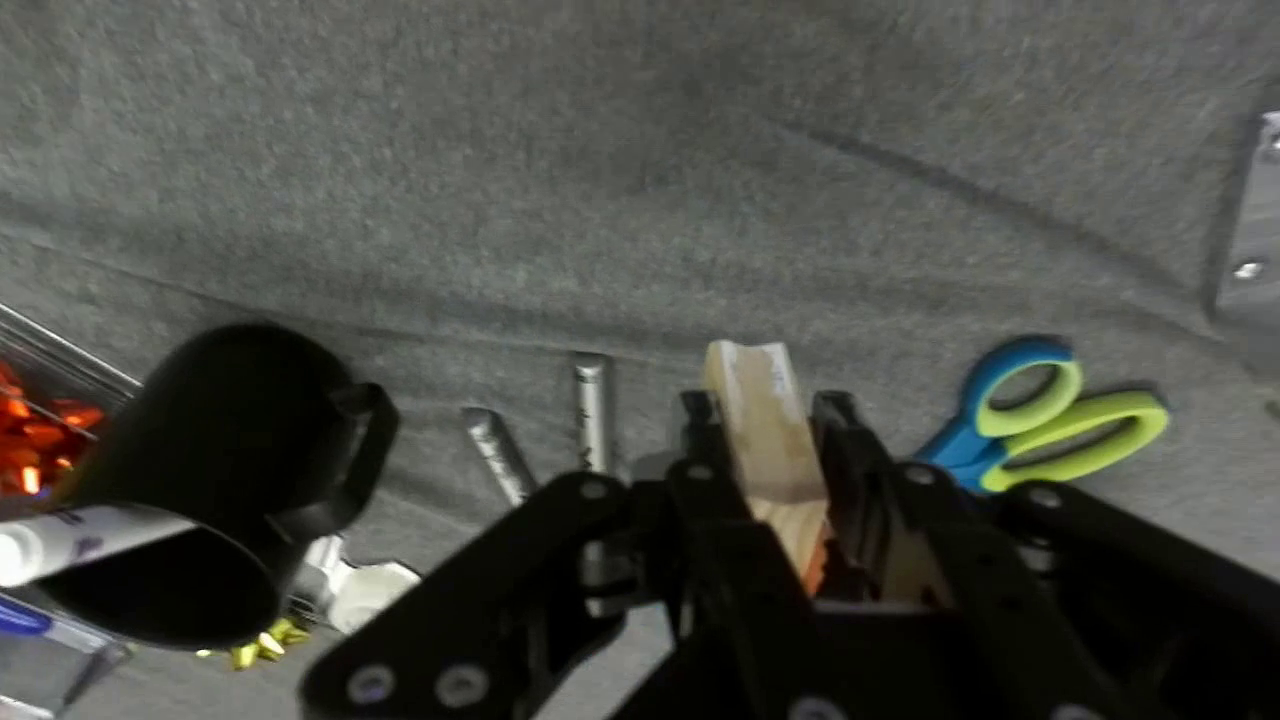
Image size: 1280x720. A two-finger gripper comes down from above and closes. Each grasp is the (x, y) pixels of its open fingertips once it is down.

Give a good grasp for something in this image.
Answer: [[469, 465], [545, 441]]

